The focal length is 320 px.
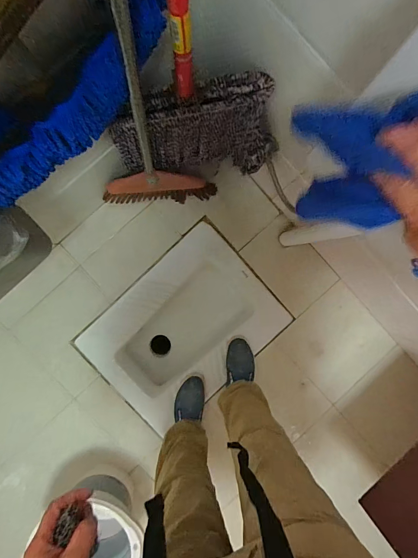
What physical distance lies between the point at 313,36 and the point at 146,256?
746mm

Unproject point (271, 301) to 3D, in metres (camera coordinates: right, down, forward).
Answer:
(0.207, 0.073, 1.081)

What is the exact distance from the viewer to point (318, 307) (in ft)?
3.588

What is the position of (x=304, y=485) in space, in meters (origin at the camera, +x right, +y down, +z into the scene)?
(0.162, 0.351, 0.551)

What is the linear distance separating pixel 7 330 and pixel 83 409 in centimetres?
34.3

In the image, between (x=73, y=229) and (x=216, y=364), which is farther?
(x=216, y=364)

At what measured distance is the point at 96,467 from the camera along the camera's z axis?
3.388ft

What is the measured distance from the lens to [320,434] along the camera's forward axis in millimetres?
1082

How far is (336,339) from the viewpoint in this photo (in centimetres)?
111.1

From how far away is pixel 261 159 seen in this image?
2.621 ft

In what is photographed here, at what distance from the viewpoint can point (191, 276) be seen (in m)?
1.049

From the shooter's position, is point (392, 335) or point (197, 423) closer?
point (197, 423)

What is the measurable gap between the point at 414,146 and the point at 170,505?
2.233ft

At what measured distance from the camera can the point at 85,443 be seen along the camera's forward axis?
1.042 metres

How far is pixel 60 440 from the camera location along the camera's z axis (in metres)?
1.039

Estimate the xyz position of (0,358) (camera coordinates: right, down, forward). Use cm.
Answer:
(-62.6, 23.9, 97.6)

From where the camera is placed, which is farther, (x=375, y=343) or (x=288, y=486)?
(x=375, y=343)

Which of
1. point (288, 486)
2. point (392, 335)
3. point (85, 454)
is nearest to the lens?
point (288, 486)

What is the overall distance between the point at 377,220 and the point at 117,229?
83.6cm

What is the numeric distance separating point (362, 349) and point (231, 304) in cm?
48.4

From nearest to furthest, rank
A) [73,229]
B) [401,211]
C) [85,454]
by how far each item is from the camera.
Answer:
[401,211], [73,229], [85,454]

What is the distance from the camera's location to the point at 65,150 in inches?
17.86

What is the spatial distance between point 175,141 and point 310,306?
68.5cm
